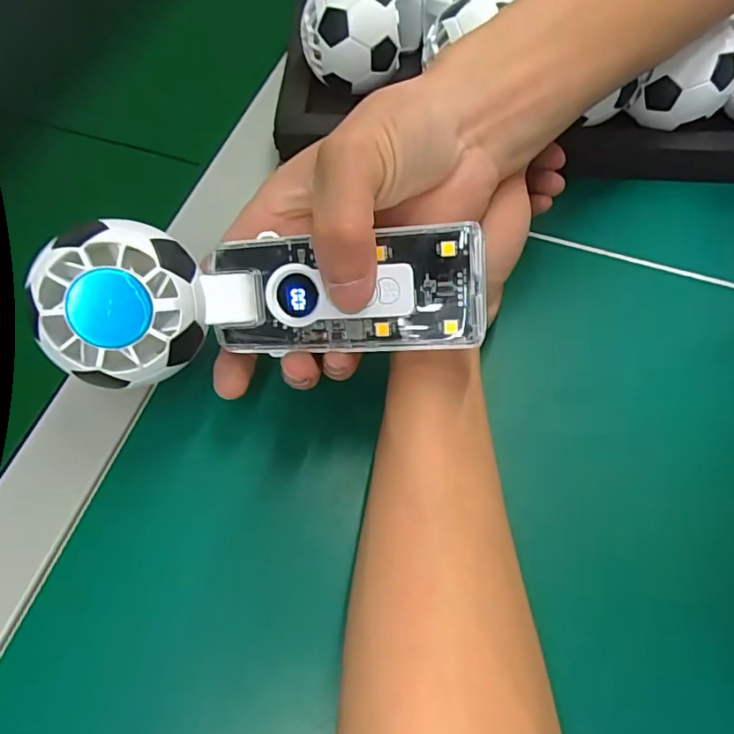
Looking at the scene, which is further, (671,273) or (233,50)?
(233,50)

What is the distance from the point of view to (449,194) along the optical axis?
0.21m

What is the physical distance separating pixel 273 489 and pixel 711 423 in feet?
0.78

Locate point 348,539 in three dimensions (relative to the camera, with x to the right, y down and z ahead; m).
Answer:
(-0.008, 0.075, 0.233)

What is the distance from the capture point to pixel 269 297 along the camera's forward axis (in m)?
0.20

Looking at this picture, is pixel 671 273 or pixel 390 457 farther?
pixel 671 273

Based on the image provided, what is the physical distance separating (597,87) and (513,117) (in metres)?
0.06

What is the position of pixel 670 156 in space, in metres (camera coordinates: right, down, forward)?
(0.188, -0.130, 0.330)

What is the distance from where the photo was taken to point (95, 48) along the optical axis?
4.466 ft

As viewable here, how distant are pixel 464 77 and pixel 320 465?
0.17 meters

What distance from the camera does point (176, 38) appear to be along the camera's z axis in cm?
143.7

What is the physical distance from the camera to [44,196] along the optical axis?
1.46 m

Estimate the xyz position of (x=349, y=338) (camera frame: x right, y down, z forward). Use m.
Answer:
(-0.007, -0.011, 0.203)

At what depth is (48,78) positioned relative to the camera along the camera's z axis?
1387mm

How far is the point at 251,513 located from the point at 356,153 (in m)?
0.16

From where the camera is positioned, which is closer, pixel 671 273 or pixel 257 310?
pixel 257 310

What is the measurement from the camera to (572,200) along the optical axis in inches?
12.85

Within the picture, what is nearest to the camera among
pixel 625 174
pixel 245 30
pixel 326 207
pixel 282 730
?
pixel 326 207

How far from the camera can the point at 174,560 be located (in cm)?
22.5

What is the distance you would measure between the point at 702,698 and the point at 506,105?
253mm

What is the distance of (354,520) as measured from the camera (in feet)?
0.78

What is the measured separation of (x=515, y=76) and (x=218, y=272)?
14.2 centimetres

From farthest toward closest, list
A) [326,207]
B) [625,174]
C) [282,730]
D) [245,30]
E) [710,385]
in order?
[245,30], [625,174], [710,385], [282,730], [326,207]
